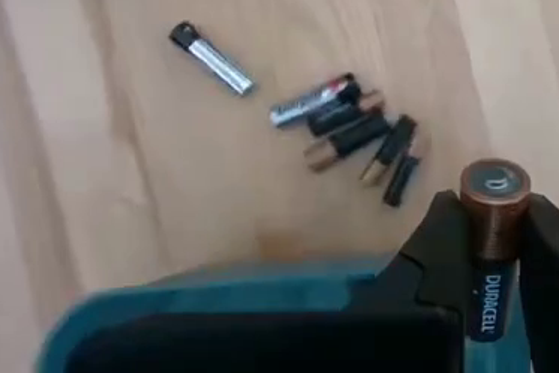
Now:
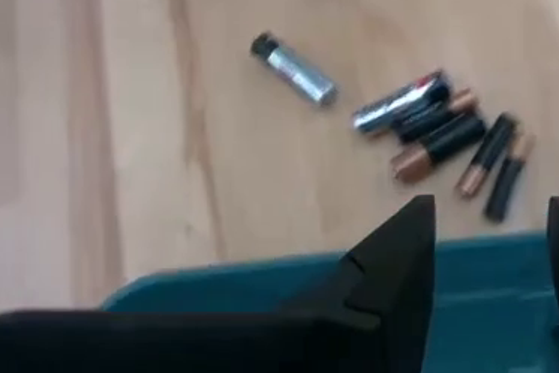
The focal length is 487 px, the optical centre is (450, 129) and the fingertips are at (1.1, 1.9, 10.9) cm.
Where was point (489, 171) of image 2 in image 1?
[389, 166]
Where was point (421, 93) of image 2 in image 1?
[334, 95]
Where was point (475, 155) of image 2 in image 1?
[378, 150]
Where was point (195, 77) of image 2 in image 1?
[112, 52]
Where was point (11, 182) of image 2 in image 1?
out of view
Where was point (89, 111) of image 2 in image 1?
[4, 80]
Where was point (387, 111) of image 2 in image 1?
[302, 111]
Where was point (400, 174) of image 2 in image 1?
[313, 165]
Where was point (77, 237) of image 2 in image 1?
[18, 210]
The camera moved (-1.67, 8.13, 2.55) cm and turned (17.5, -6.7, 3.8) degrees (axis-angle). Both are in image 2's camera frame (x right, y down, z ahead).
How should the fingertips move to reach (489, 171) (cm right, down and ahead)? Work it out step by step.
Match in image 1: (389, 166)
Lens distortion: small
Without the rotation = (389, 166) rotated by (-17.5, 6.7, -3.8) degrees = (452, 326)
Parallax in y = 326 - 171 = 155 px
Pixels from centre = 326 - 129 = 197 px
Depth = (focal length * move down - pixels from centre * move ahead) / parallax = (487 * 8.13 - 197 * 2.55) / 155 = (3959.31 - 502.35) / 155 = 3456.96 / 155 = 22.3 cm
Right of the camera = (x - centre x) * depth / focal length = (489 - 450) * 22.3 / 487 = 1.8 cm
Down from the camera = (y - centre y) * depth / focal length = (171 - 129) * 22.3 / 487 = 1.9 cm
From the fingertips = (right, down, depth) - fingertips = (1.8, 1.9, 22.3) - (1.1, 1.9, 10.9) = (0.7, 0.0, 11.4) cm
Between the fingers? no
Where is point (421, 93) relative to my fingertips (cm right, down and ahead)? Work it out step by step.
Match in image 1: (334, 95)
Lens distortion: small
Without the rotation = (334, 95) rotated by (-17.5, 6.7, -3.8) degrees = (394, 251)
Parallax in y = 251 - 93 = 158 px
Pixels from centre = 251 - 129 = 122 px
Depth = (focal length * move down - pixels from centre * move ahead) / parallax = (487 * 8.13 - 122 * 2.55) / 158 = (3959.31 - 311.1) / 158 = 3648.21 / 158 = 23.1 cm
Right of the camera = (x - centre x) * depth / focal length = (421 - 450) * 23.1 / 487 = -1.4 cm
Down from the camera = (y - centre y) * depth / focal length = (93 - 129) * 23.1 / 487 = -1.7 cm
From the fingertips = (right, down, depth) - fingertips = (-1.4, -1.7, 23.1) - (1.1, 1.9, 10.9) = (-2.5, -3.6, 12.2) cm
Between the fingers? no
